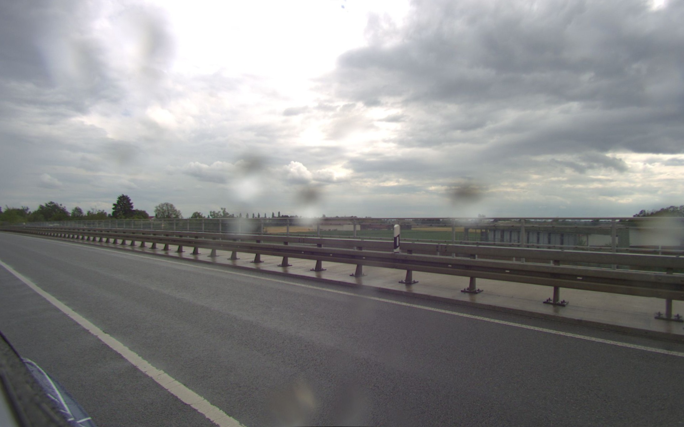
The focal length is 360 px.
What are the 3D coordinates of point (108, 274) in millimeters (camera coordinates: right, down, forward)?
(-6124, 1624, 9536)

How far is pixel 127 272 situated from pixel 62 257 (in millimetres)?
6704

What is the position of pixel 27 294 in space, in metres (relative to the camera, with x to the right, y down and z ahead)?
(-6.07, 1.56, 6.97)

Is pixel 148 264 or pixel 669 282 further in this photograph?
pixel 148 264

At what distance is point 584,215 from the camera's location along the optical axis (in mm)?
7952

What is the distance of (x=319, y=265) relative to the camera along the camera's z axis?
357 inches

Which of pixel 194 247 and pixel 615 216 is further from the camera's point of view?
pixel 194 247

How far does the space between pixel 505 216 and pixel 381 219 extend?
384 centimetres

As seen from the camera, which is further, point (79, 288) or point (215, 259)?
point (215, 259)

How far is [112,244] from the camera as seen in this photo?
64.4 feet

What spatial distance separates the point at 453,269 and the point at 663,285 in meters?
2.77

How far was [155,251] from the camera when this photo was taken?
49.7 ft

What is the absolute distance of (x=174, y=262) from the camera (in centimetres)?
1196

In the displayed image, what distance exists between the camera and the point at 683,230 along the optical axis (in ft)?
22.7

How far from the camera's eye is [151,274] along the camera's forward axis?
370 inches

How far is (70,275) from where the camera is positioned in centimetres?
942

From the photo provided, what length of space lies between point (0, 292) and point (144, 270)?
318 centimetres

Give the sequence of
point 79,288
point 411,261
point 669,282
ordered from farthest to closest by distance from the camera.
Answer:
1. point 79,288
2. point 411,261
3. point 669,282

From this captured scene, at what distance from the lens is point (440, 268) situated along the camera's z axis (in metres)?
6.56

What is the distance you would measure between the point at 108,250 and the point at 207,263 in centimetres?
832

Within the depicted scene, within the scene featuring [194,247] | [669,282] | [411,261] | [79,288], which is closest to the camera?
[669,282]

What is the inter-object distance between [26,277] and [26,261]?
4577mm

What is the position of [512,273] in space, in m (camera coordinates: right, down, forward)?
(2.85, 0.97, 5.75)
